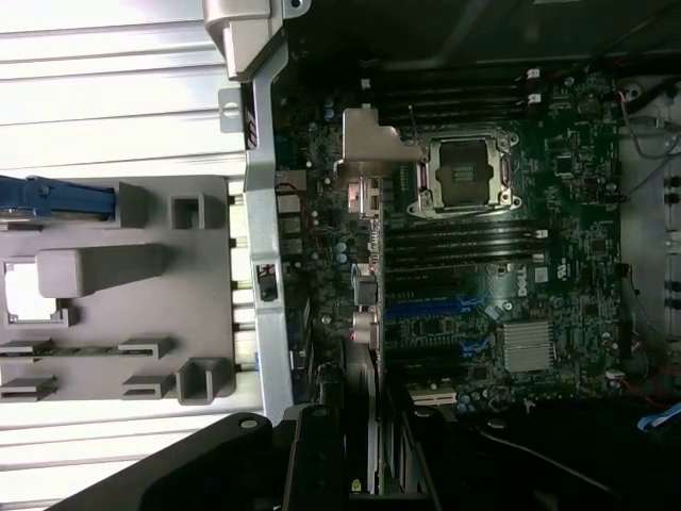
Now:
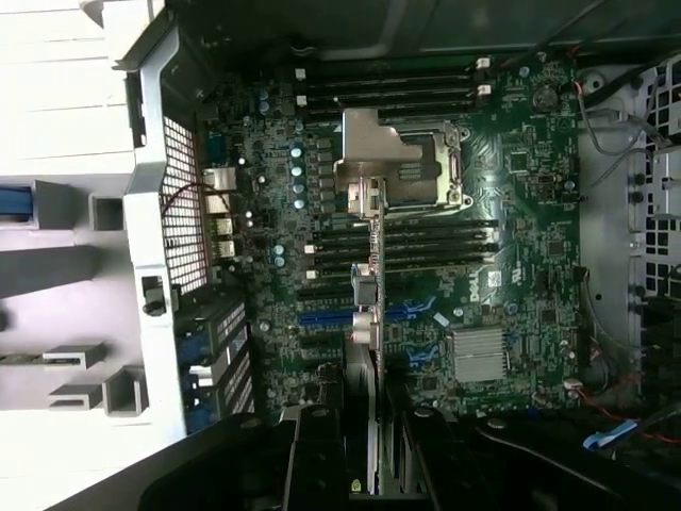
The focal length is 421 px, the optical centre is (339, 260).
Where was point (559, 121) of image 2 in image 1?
[601, 128]
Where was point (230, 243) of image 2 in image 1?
[298, 240]
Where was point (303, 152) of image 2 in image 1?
hidden
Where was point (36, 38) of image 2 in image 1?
[114, 51]
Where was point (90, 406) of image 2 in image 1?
[162, 394]
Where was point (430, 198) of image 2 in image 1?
[482, 199]
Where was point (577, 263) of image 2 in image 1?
[618, 260]
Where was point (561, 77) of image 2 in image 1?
[603, 86]
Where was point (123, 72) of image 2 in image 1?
[238, 83]
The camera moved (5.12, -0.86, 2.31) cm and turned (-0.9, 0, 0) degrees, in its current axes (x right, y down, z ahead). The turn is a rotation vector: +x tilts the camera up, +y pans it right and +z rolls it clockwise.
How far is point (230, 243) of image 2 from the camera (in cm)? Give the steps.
Same point in image 1: (298, 240)
Lens distortion: small
Corrected for the turn = (298, 240) rotated by (0.9, 0, 0) degrees = (298, 233)
Parallax in x = 298 − 230 = 68 px
Pixels from centre = 298 − 339 = -41 px
Depth = (focal length × move right − pixels from centre × move ahead) / parallax = (421 × 5.12 − (-41) × 2.31) / 68 = (2155.52 − (-94.71)) / 68 = 2250.23 / 68 = 33.1 cm
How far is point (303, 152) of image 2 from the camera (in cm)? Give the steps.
Same point in image 1: hidden, so can't triangulate
Estimated depth ≈ 34.1 cm
